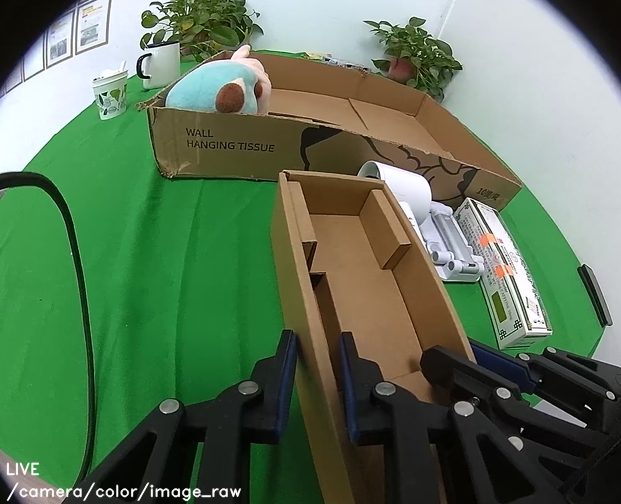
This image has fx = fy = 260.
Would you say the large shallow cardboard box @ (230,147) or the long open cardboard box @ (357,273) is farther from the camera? The large shallow cardboard box.
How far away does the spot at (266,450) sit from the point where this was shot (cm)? About 10.4 centimeters.
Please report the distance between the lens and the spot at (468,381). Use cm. About 8.8 centimeters.
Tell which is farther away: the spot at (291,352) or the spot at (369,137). The spot at (369,137).
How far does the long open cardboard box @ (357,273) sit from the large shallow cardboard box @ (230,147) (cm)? About 14.8 centimeters.
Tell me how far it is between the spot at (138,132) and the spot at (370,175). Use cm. About 31.1 centimeters.
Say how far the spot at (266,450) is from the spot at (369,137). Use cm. About 24.1 centimeters.
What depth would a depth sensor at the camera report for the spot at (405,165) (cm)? About 23.4 centimeters.
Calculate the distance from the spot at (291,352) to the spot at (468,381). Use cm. About 8.0 centimeters.
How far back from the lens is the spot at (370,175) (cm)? About 22.5 centimeters.
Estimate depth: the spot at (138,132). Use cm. About 26.8 centimeters.
